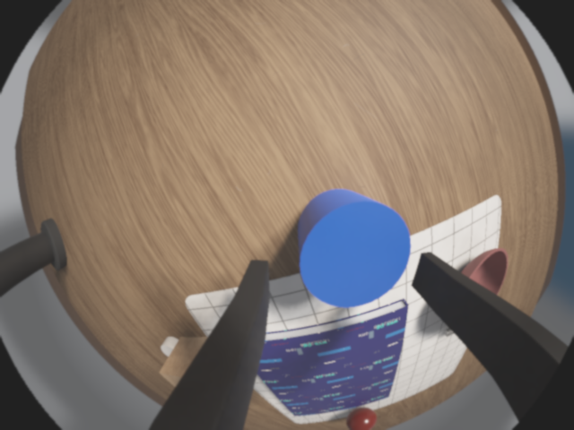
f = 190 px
Seen from the camera, the cap at column 169, row 345 lies at a depth of 15.9cm.
Of the two, point column 404, row 184 and the cylinder at column 351, row 248, the one nearest the camera is the cylinder at column 351, row 248.
The photo places the ball at column 361, row 417 at a depth of 17.9cm.
